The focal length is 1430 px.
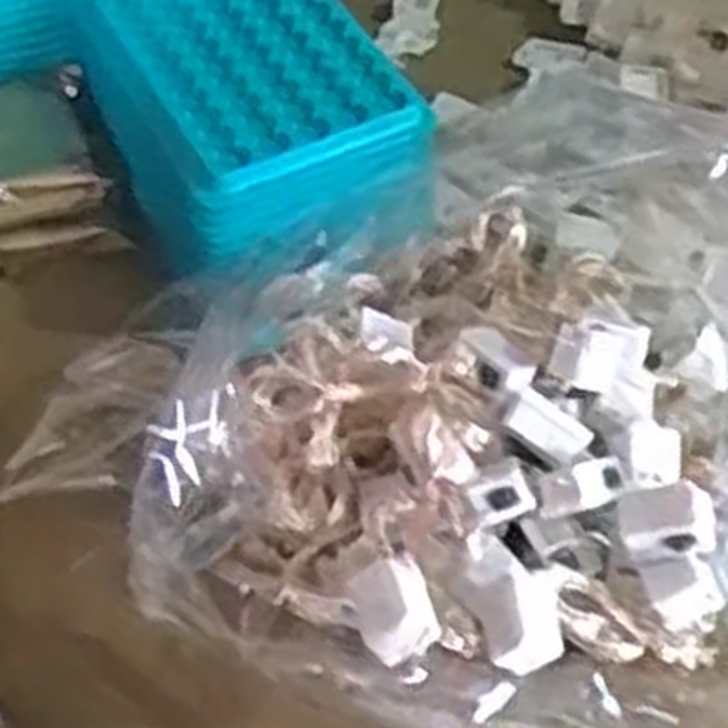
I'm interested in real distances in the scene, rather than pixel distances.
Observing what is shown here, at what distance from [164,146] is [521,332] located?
143 millimetres

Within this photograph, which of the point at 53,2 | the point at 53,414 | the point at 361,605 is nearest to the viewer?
the point at 361,605

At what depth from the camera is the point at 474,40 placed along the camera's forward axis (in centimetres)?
63.1

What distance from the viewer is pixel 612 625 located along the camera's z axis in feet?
1.453

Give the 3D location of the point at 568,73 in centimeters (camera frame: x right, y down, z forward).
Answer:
(9.0, -12.7, 62.2)

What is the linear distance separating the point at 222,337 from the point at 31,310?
0.352 ft

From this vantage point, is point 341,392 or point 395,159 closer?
point 341,392

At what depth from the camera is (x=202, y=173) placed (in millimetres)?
489

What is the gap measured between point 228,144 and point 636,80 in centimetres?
19.9

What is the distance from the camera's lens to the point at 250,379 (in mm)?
439

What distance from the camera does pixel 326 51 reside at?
51.7cm

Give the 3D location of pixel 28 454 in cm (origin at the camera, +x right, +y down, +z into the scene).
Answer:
(-11.1, 2.9, 46.9)

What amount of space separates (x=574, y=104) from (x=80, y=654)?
31.0cm

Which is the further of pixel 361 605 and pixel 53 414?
pixel 53 414

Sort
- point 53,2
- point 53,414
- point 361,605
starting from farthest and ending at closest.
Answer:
point 53,2, point 53,414, point 361,605

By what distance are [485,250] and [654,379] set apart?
74 mm

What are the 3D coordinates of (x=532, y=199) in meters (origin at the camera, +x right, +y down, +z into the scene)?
(0.063, -0.062, 0.536)

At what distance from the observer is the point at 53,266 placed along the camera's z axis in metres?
0.548

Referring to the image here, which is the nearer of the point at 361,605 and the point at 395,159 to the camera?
the point at 361,605

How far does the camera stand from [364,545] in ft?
1.444

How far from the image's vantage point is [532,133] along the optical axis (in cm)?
59.9

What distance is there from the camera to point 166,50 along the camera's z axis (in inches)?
20.14

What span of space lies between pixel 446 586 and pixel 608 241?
0.165 meters
